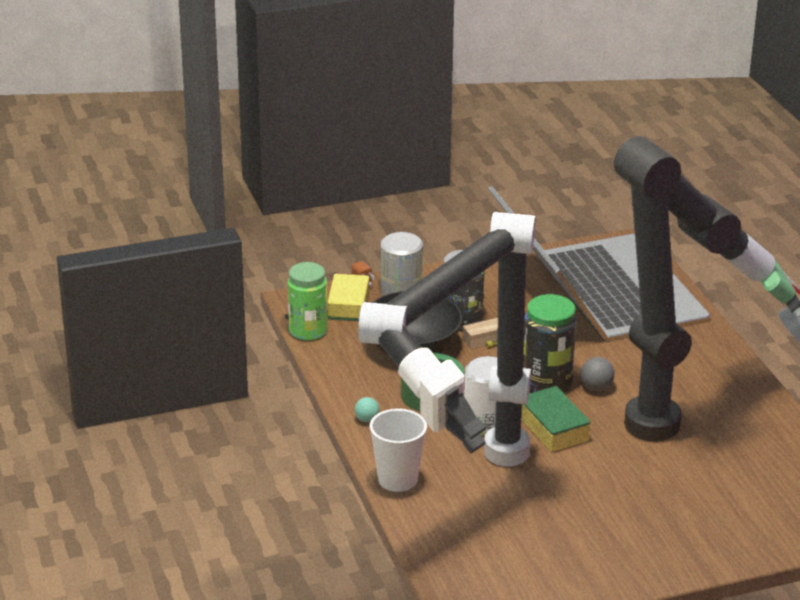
- What's the as-the-crow-flies distance from pixel (x=672, y=428) to the ball at (x=597, y=374)?
- 0.16 metres
- Pixel (x=471, y=35) and the ball at (x=597, y=374): which is further from the camera?
- pixel (x=471, y=35)
- Need depth of the laptop at (x=607, y=282) from the camera.
- 3.53 metres
- Which is closer to where the photo was taken from, pixel (x=672, y=428) or pixel (x=425, y=294)?
- pixel (x=425, y=294)
- Camera-to-sponge at (x=555, y=419) range?
- 3.13 metres
